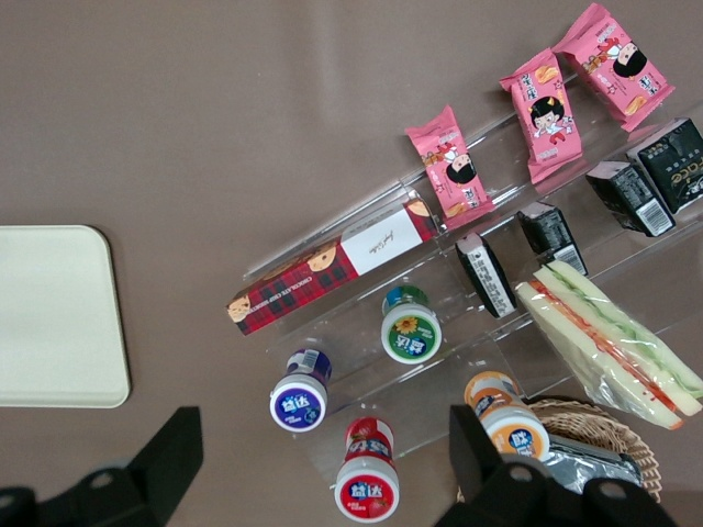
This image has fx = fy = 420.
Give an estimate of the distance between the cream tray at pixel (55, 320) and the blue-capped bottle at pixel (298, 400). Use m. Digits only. 0.413
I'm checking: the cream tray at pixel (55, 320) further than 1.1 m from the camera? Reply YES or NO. NO
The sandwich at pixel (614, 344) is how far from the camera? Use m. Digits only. 0.331
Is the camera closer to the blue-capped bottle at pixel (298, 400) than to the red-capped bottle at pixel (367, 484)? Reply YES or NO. NO
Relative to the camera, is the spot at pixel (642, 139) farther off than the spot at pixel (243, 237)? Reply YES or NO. NO
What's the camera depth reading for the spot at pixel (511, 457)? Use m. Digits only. 0.112
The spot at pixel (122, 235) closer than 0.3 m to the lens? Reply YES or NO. NO
